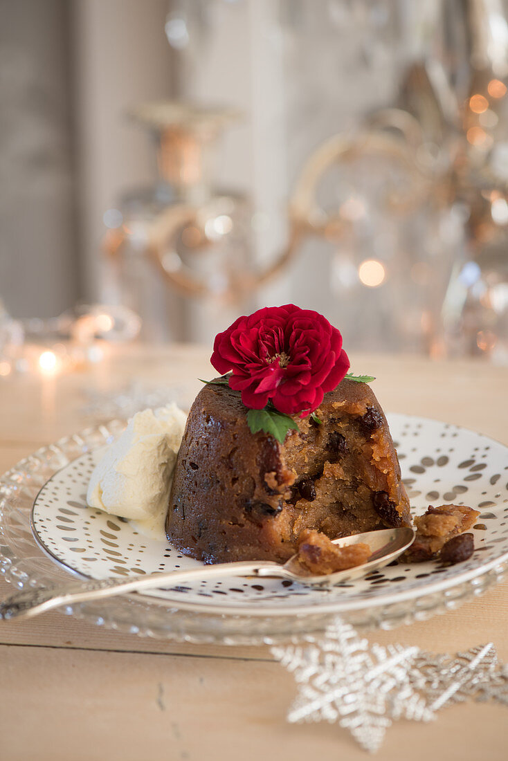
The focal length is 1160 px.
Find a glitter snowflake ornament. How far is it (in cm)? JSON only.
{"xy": [354, 683], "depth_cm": 34.7}
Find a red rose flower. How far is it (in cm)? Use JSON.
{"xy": [281, 358], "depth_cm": 42.4}
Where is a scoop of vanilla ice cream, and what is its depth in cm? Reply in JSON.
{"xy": [140, 467], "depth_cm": 45.8}
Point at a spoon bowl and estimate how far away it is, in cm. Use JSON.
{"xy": [377, 558], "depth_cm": 40.0}
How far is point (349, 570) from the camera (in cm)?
38.8
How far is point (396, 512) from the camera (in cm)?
44.3
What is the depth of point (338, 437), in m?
0.450
